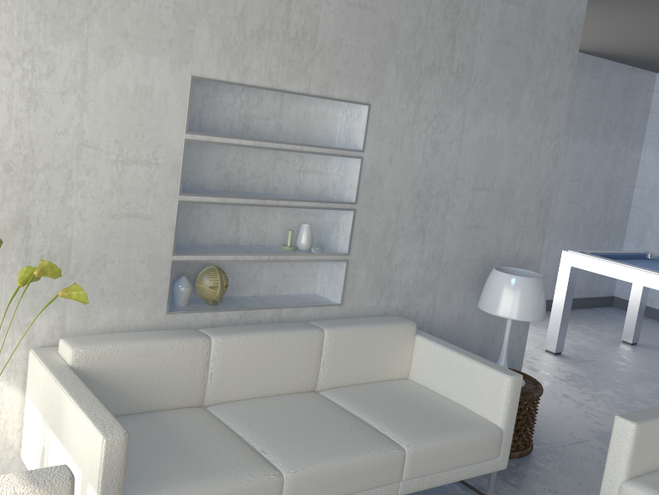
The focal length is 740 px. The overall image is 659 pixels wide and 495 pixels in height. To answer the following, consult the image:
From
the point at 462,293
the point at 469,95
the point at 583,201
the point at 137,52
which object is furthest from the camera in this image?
the point at 583,201

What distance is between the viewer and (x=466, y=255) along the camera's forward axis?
4115mm

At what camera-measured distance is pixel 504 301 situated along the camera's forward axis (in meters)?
3.75

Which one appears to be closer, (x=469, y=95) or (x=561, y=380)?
(x=469, y=95)

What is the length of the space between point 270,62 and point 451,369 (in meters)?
1.62

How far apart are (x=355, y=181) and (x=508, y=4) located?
130 cm

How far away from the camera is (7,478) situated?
1840 millimetres

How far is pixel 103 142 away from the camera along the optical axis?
2779 mm

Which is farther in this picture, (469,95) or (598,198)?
(598,198)

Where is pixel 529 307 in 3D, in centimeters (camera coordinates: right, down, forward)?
(100, 30, 374)

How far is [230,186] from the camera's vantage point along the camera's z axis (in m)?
3.38

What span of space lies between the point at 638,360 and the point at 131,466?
189 inches

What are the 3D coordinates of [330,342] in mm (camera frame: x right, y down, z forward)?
(3, 426, 3346)

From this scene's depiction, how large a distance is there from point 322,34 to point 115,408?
179cm

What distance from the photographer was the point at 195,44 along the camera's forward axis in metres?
2.91

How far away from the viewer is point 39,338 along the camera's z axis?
2796mm

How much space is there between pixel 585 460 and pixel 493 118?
187 centimetres

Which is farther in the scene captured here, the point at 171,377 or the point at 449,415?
the point at 449,415

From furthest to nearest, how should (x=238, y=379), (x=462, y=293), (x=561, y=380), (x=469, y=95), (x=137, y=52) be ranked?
1. (x=561, y=380)
2. (x=462, y=293)
3. (x=469, y=95)
4. (x=238, y=379)
5. (x=137, y=52)

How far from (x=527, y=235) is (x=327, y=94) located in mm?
1695

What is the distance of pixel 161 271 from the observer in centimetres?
304

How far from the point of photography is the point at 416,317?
398 cm

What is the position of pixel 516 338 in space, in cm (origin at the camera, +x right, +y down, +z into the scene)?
(114, 55, 454)
